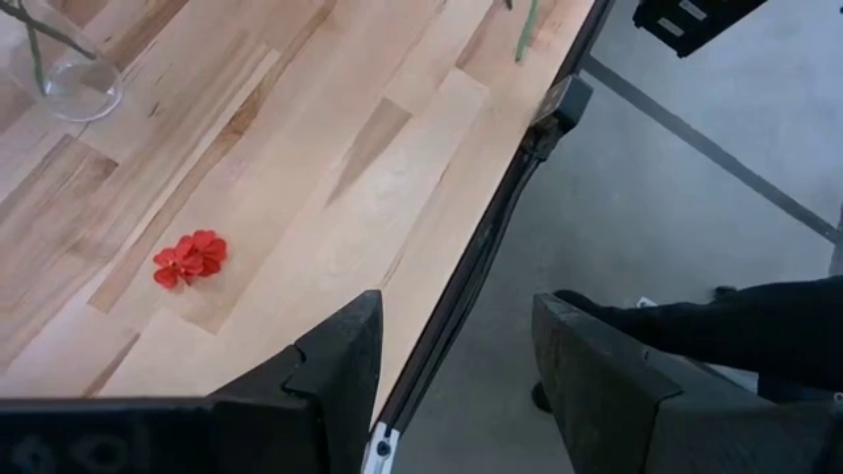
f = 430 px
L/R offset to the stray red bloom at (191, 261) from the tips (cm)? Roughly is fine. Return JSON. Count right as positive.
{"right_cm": -18}
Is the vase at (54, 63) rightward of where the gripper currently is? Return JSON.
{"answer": false}
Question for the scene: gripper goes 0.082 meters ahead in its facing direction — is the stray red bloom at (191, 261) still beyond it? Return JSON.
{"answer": true}
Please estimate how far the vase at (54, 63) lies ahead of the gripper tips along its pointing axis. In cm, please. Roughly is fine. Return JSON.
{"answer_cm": 26}
